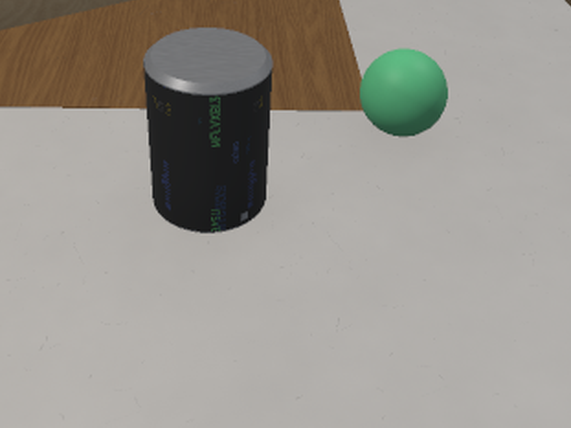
**camera to the ball at 403,92 distance pls
Use cm.**
50.3

**Based on this photo, what's the distance between the ball at 403,92 and the can at 208,127? Use cm.**
16.7

**What distance is the can at 208,127 from the camera at? Use cm.**
40.1

**What's the camera's distance to pixel 390,90? Use cm.**
50.6

**Kindly provide the distance between pixel 384,399 and pixel 390,90. Use cm.**
22.5

